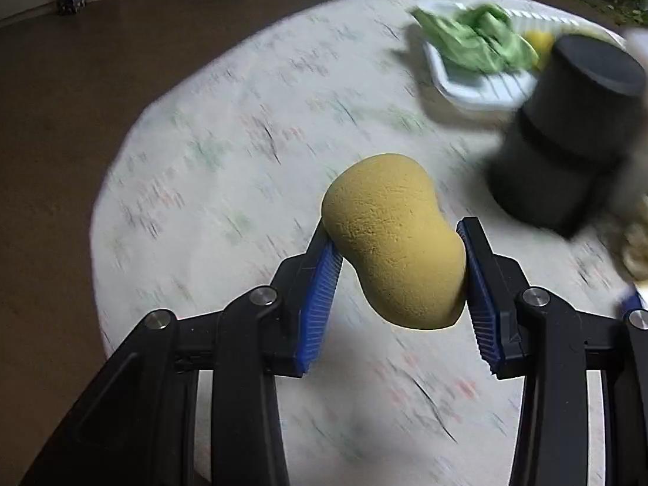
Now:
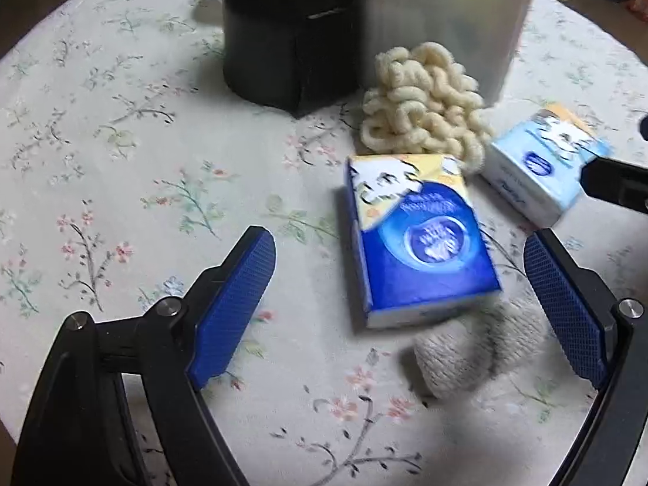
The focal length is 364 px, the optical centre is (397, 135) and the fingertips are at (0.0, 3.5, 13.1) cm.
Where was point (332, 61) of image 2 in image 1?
[601, 196]
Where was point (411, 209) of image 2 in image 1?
out of view
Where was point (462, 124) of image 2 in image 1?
out of view
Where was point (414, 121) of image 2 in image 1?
out of view
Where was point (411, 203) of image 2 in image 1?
out of view
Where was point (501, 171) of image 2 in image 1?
out of view
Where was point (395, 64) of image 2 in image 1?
out of view
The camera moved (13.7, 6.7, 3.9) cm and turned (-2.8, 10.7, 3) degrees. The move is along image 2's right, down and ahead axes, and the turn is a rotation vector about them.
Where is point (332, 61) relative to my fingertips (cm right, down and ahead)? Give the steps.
Match in image 1: (601, 196)
Lens distortion: too large to triangulate
Estimated depth ≈ 20.3 cm
Right of the camera = (x - centre x) × depth / focal length = (332 - 397) × 20.3 / 364 = -3.6 cm
Down from the camera = (y - centre y) × depth / focal length = (61 - 135) × 20.3 / 364 = -4.1 cm
From the fingertips = (right, down, depth) - fingertips = (-3.6, -4.1, 20.3) - (0.0, 3.5, 13.1) = (-3.6, -7.6, 7.2) cm
Is that point where the fingertips would close? no
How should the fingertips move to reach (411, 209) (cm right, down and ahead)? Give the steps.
Match in image 1: out of view, so can't triangulate
Estimated depth ≈ 14.4 cm
Right of the camera = (x - centre x) × depth / focal length = (411 - 397) × 14.4 / 364 = 0.6 cm
Down from the camera = (y - centre y) × depth / focal length = (209 - 135) × 14.4 / 364 = 2.9 cm
From the fingertips = (right, down, depth) - fingertips = (0.6, 2.9, 14.4) - (0.0, 3.5, 13.1) = (0.6, -0.6, 1.3) cm
Is that point where the fingertips would close? maybe
